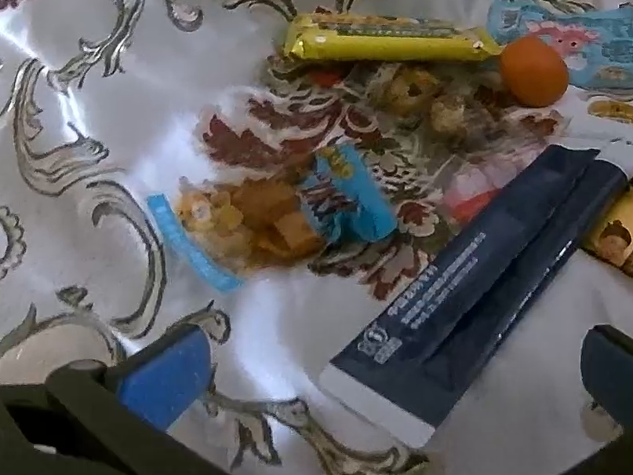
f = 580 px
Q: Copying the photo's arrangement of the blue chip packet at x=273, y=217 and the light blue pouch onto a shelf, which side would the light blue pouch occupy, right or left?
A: Right.
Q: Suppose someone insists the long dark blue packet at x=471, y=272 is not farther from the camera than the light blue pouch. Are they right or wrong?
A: Right.
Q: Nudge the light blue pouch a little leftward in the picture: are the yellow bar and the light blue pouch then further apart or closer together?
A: Closer together.
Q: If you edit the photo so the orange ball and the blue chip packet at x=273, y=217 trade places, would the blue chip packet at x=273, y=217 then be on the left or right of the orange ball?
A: Right.
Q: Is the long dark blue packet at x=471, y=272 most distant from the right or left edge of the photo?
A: Left.
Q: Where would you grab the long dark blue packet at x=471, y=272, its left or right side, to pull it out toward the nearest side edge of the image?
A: Right.
